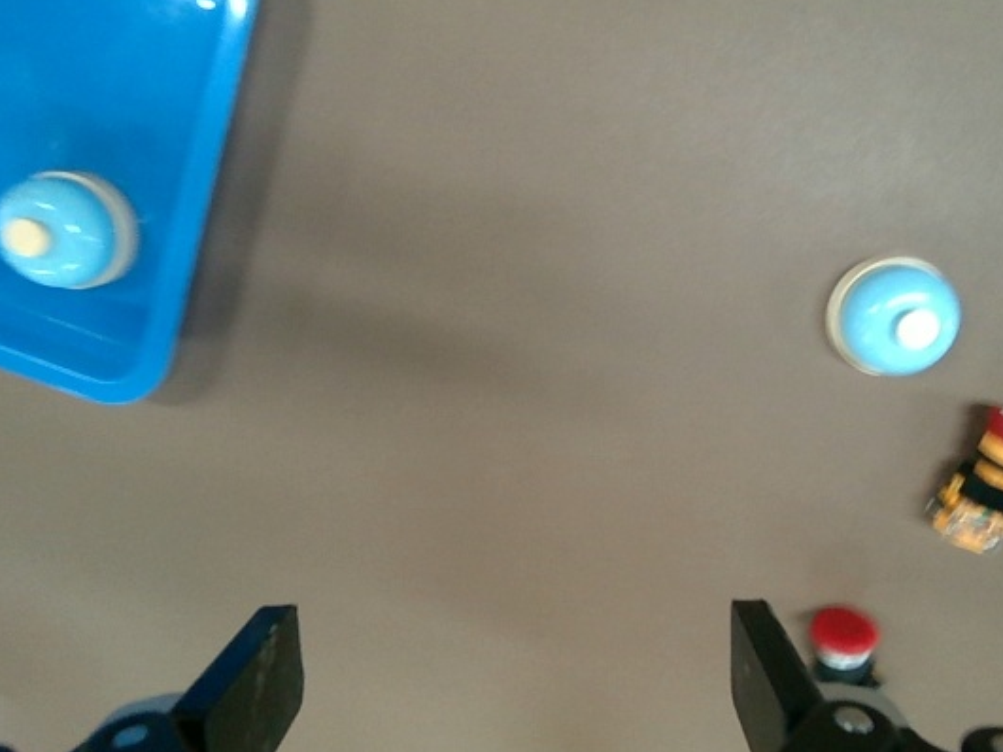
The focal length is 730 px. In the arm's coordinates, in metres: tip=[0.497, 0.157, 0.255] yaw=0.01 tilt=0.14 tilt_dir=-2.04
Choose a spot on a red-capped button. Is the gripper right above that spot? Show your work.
Red-capped button: pixel (841, 639)
Where the gripper would land: (568, 345)
Gap right in the picture ≈ 0.158 m
Gap up in the picture ≈ -0.173 m
Picture right, in the arm's axes = (cos(yaw), sin(yaw)) = (cos(0.01), sin(0.01)) = (1.000, 0.010)
Picture up, in the arm's axes = (-sin(yaw), cos(yaw)) = (-0.010, 1.000)
Move = gap right × picture right + gap up × picture up = 0.158 × (1.000, 0.010) + (-0.173) × (-0.010, 1.000) = (0.160, -0.171) m
New position = tip + move = (0.497, 0.157) + (0.160, -0.171) = (0.657, -0.014) m
Length of the move = √(0.160² + (-0.171)²) = 0.234 m
Lined up (within 0.02 m)? 0.234 ≥ 0.02, so no
